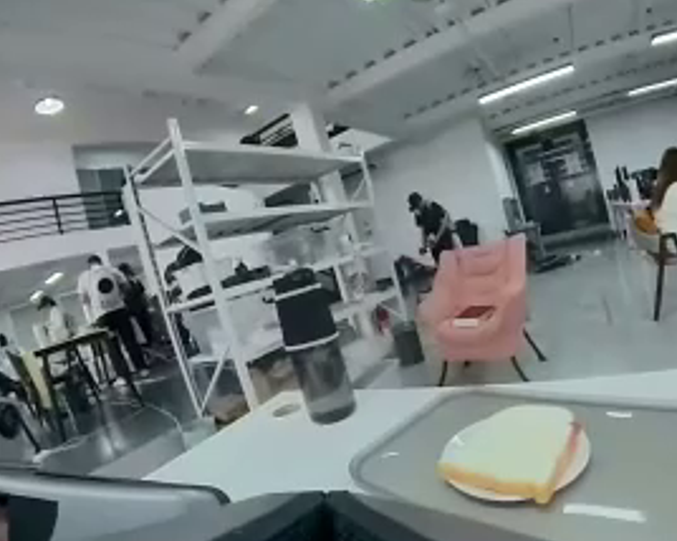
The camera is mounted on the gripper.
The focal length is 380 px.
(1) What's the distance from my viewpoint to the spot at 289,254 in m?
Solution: 2.83
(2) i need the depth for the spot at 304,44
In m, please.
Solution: 3.26
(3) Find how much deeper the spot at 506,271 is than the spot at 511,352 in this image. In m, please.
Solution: 0.33
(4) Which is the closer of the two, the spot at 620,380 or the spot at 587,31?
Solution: spot at 620,380
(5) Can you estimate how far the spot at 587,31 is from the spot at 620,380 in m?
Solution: 5.26
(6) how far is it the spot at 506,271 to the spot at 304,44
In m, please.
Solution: 2.64
